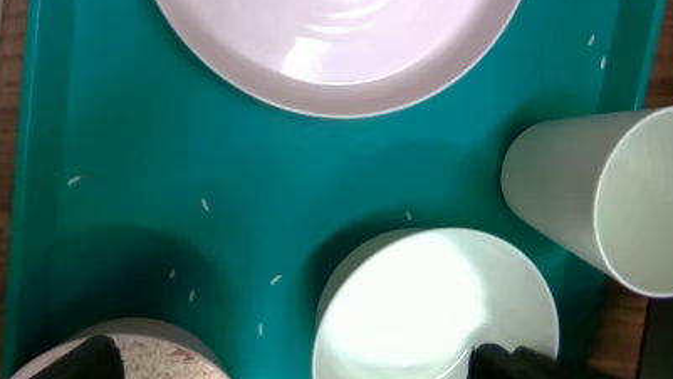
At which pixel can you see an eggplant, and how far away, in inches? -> no eggplant in view
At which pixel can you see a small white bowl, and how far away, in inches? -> column 432, row 347, 11.7 inches
